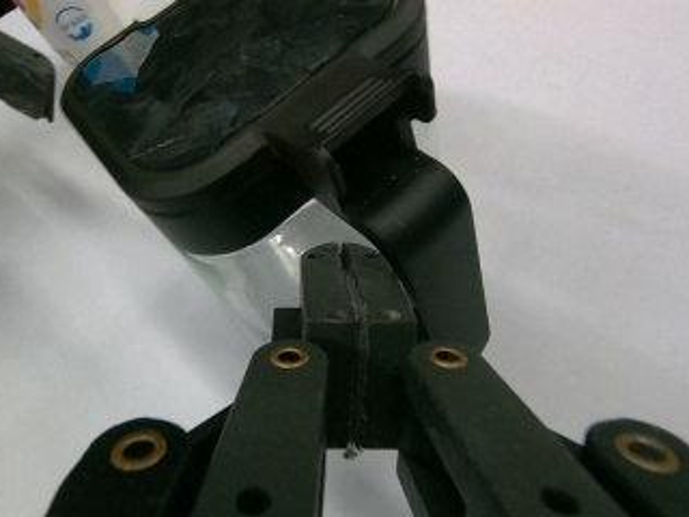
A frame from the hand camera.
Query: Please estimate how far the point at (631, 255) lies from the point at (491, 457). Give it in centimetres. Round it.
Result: 12 centimeters
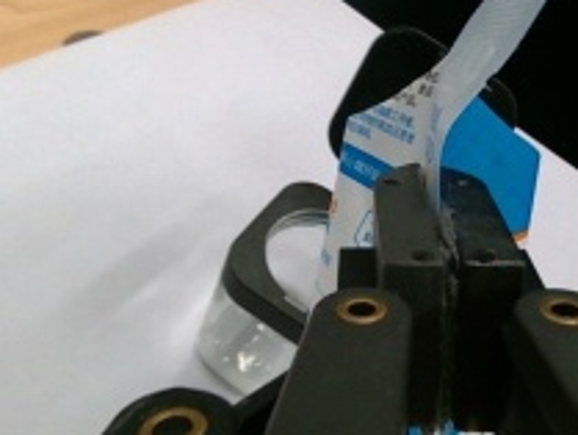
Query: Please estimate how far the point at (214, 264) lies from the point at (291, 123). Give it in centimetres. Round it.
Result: 14 centimeters
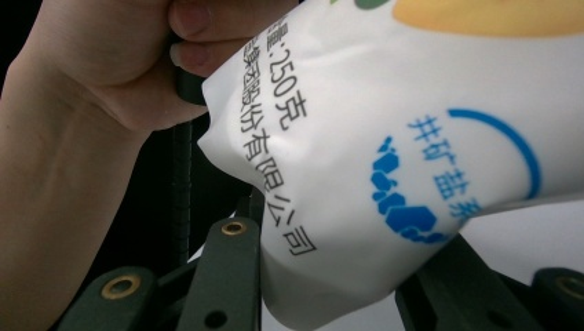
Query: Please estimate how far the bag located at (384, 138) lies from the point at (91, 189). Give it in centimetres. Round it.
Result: 22 centimeters
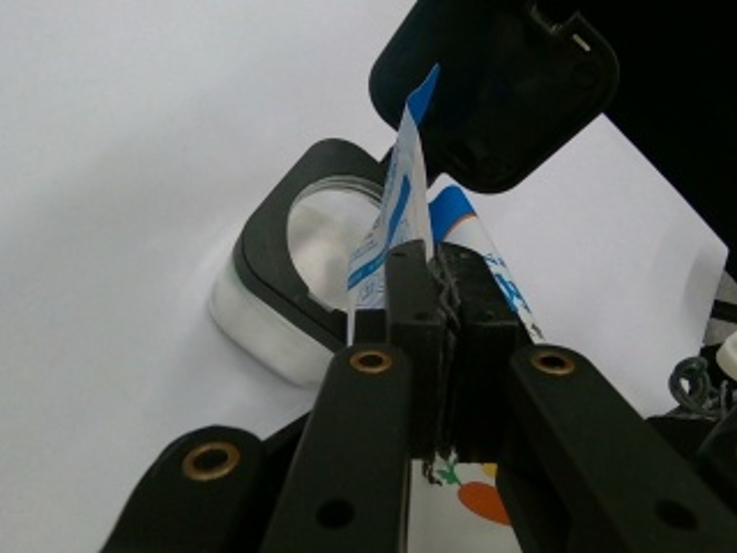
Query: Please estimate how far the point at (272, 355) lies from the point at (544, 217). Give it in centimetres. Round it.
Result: 23 centimeters
